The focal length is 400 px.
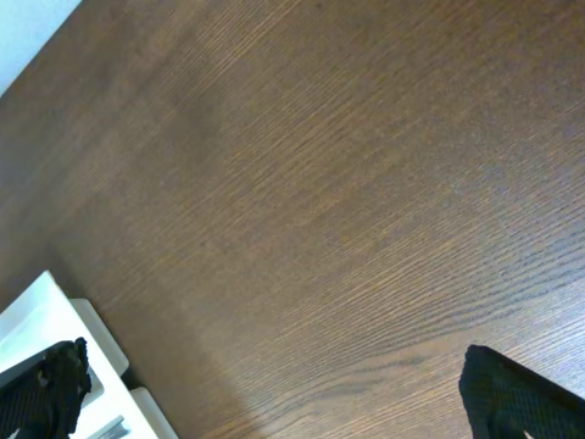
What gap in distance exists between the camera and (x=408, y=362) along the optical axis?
11.89 inches

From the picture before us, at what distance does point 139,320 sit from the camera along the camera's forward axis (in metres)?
0.36

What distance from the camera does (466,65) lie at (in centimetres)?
27.3

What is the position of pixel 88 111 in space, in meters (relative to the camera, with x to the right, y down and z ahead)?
(-0.192, -0.101, 0.359)

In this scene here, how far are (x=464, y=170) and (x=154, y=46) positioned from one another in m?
0.27

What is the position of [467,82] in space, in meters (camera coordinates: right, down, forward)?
(0.119, -0.093, 0.275)

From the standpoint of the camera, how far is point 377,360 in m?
0.31

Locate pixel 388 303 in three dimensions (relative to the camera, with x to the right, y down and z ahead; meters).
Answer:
(0.072, 0.063, 0.302)

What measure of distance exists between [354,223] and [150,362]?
0.760 ft

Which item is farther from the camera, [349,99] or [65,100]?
[65,100]

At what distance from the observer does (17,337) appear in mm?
355

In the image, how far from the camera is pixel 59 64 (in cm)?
36.3

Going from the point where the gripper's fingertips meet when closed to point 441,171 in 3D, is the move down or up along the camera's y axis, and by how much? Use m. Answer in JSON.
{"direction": "up", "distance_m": 0.068}

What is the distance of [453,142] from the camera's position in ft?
0.92

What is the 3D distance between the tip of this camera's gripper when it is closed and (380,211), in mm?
219

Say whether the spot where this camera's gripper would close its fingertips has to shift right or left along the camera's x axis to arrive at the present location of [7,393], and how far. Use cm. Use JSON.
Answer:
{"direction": "left", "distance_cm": 4.4}

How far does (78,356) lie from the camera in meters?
0.09

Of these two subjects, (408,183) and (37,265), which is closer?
(408,183)

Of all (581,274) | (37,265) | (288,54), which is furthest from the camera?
(37,265)

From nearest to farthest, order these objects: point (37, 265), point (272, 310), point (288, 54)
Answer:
point (288, 54) < point (272, 310) < point (37, 265)

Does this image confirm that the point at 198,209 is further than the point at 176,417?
No

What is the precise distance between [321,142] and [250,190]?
6.9 cm

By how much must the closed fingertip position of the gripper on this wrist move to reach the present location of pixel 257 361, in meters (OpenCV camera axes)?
(-0.024, 0.086, 0.241)

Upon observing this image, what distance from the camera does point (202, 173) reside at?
333mm

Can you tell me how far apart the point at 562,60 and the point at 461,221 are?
11.8 centimetres

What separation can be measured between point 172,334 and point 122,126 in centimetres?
19.6

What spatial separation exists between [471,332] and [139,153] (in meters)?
0.31
